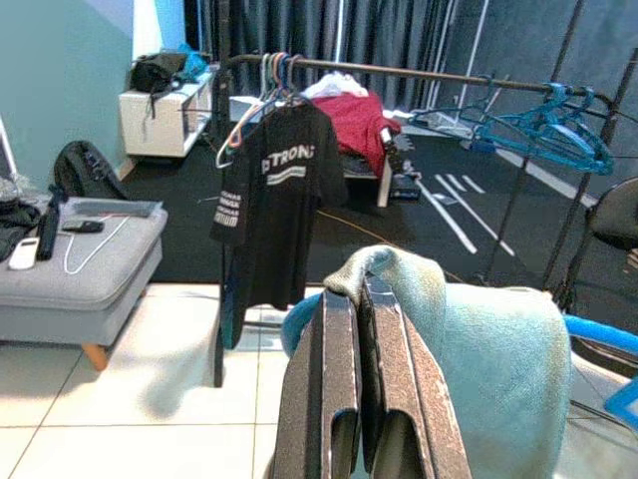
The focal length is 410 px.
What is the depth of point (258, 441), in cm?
97.9
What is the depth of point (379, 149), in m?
1.895
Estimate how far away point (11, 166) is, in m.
1.241
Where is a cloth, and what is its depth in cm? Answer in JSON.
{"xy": [496, 341], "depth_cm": 13.1}
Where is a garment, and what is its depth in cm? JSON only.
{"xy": [286, 165], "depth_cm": 92.7}
